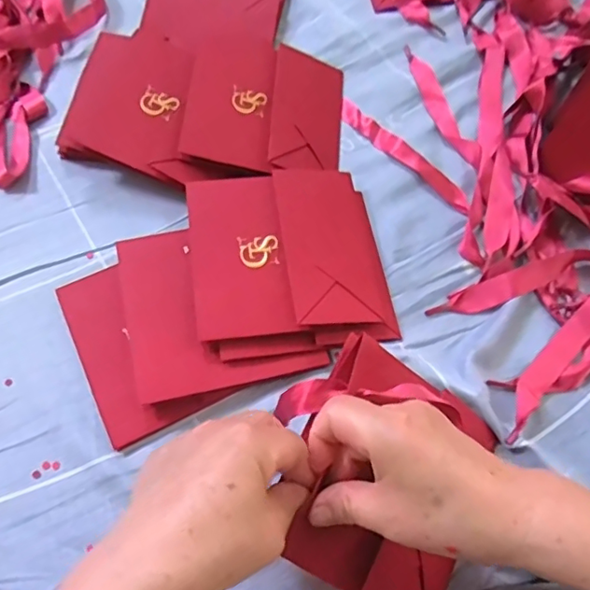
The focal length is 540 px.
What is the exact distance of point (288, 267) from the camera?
1.379 feet

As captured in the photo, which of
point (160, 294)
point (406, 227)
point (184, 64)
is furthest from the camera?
point (184, 64)

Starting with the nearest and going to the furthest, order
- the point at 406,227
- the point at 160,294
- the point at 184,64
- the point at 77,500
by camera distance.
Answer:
the point at 77,500 → the point at 160,294 → the point at 406,227 → the point at 184,64

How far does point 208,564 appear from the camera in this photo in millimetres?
230

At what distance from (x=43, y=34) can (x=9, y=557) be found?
1.536ft

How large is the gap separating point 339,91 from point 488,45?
6.29 inches

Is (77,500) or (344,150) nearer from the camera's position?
(77,500)

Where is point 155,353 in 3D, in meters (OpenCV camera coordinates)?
(-0.103, 0.043, 0.400)

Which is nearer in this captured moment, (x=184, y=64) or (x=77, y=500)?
(x=77, y=500)

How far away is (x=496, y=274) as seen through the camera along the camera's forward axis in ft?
1.437

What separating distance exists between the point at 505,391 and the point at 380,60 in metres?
0.348

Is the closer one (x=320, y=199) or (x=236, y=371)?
(x=236, y=371)

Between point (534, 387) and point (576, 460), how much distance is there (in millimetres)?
57

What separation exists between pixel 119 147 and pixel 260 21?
8.09 inches

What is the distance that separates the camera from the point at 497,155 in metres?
0.471

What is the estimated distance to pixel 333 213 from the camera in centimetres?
44.0

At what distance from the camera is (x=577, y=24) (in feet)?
1.839

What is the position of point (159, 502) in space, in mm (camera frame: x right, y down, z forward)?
(-60, 92, 240)

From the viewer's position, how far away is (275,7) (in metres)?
0.552

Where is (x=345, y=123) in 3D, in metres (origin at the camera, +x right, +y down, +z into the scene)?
(0.048, -0.162, 0.515)

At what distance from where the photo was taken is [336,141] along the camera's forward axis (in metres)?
0.505

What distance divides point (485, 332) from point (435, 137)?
0.196 metres

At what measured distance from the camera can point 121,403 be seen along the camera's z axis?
0.400 m
